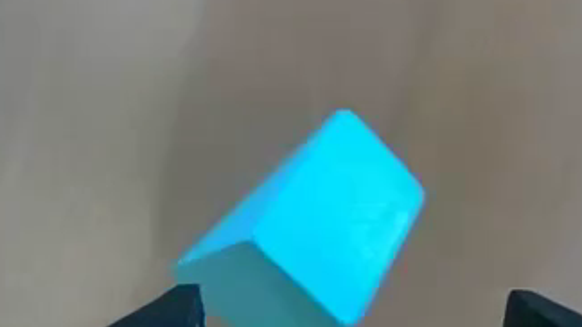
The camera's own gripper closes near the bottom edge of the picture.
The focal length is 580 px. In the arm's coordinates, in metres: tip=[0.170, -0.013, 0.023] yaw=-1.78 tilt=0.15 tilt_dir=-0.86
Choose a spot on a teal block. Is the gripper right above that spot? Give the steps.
Teal block: pixel (302, 236)
Going straight down, the gripper lands at: (347, 307)
Error right in the image ≈ -0.009 m
Error up in the image ≈ 0.013 m
Image right, in the arm's axes = (cos(yaw), sin(yaw)) = (cos(-1.78), sin(-1.78)) = (-0.208, -0.978)
Image up, in the arm's axes = (-sin(yaw), cos(yaw)) = (0.978, -0.208)
Move = error right × image right + error up × image up = -0.009 × (-0.208, -0.978) + 0.013 × (0.978, -0.208) = (0.015, 0.006) m
Goal = tip + move = (0.170, -0.013) + (0.015, 0.006) = (0.185, -0.007) m
Distance to move = √(0.015² + 0.006²) = 0.016 m
Lined up (within 0.02 m)? 0.016 < 0.02, so yes
